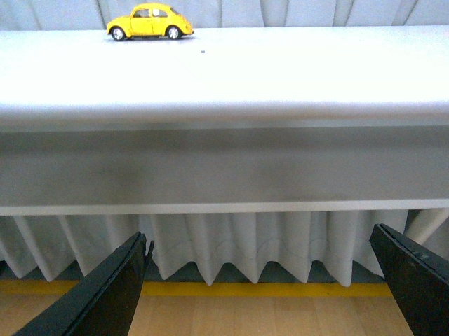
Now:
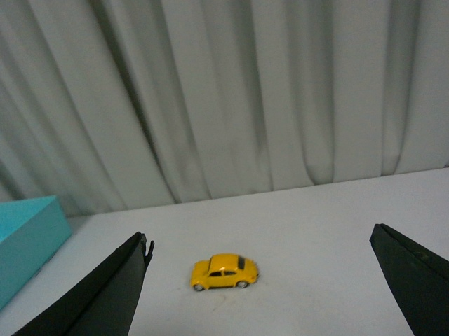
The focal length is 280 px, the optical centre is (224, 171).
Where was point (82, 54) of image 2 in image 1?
out of view
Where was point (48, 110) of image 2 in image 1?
out of view
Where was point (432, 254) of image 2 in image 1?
on the gripper
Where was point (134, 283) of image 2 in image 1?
on the gripper
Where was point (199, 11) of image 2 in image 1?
out of view
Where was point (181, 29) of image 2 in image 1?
out of view
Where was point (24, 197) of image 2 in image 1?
out of view
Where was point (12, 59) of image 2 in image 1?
out of view
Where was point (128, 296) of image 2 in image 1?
on the gripper
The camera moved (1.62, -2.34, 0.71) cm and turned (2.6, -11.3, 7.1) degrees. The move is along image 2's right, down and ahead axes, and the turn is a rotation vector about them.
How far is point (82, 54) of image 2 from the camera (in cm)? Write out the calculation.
Same point in image 1: out of view, so can't triangulate
Depth ≈ 49.0 cm
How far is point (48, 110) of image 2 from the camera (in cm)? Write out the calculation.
Same point in image 1: out of view, so can't triangulate
Depth ≈ 56.9 cm
